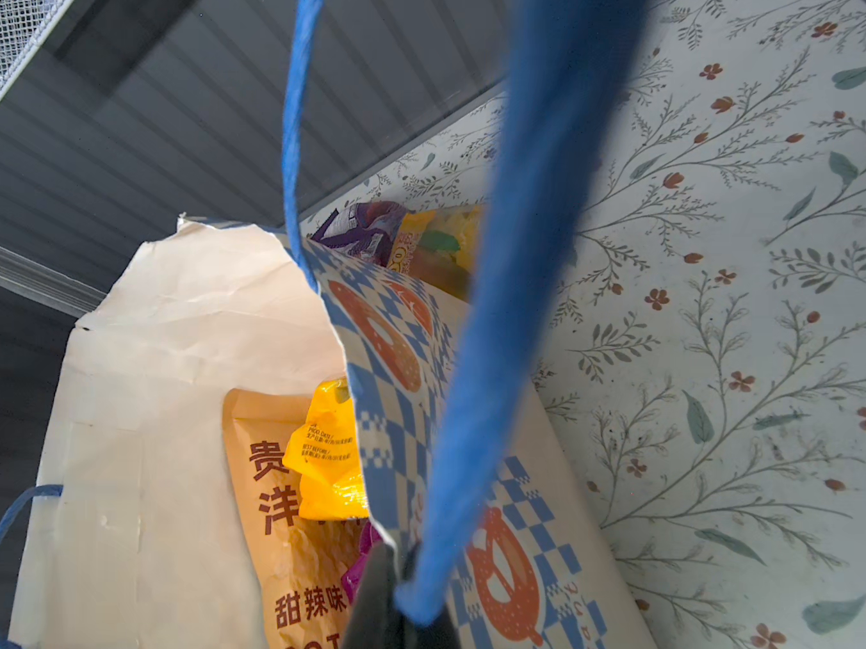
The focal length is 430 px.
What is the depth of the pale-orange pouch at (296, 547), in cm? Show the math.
Physical size ≈ 6.6 cm
Endpoints: (251, 556), (358, 536)
Size in the image = √((358 - 251)² + (556 - 536)²) = 109 px
Depth = focal length × physical size / size in the image = 430 × 6.6 / 109 = 26.0 cm
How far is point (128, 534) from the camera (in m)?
0.240
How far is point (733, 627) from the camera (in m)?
0.249
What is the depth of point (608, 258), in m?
0.377
